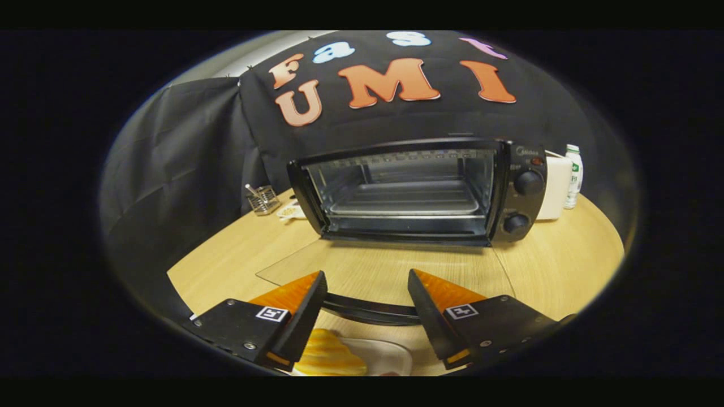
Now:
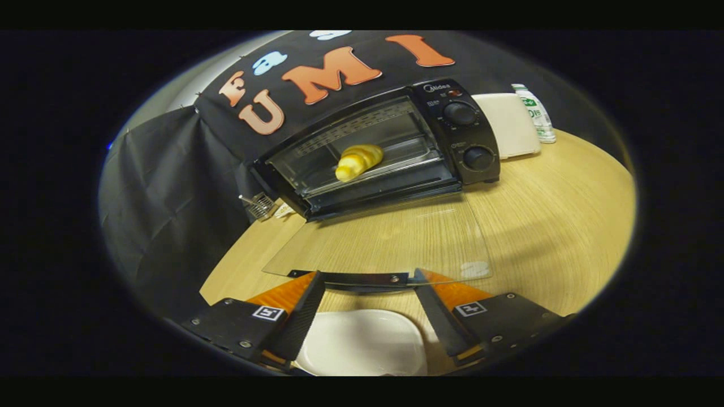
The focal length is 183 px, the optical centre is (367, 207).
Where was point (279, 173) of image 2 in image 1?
[312, 182]
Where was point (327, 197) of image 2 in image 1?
[352, 221]
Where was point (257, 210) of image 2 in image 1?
[258, 203]
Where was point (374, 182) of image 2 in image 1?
[407, 221]
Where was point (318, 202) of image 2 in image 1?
[339, 221]
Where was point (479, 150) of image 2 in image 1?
[522, 218]
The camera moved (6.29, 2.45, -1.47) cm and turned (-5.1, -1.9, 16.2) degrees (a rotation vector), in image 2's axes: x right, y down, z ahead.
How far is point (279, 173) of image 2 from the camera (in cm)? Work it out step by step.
Same point in image 1: (312, 182)
Lens distortion: too large to triangulate
Depth ≈ 30.7 cm
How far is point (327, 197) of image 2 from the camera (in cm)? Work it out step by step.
Same point in image 1: (352, 221)
Lens distortion: small
Without the rotation = (352, 221) rotated by (5.1, 1.9, -16.2) degrees = (360, 208)
Disparity in x = 360 − 327 = 33 px
Pixels from centre = 360 − 367 = -7 px
Depth = (focal length × move right − pixels from centre × move ahead) / disparity = (183 × 6.29 − (-7) × (-1.47)) / 33 = (1151.07 − 10.29) / 33 = 1140.78 / 33 = 34.6 cm
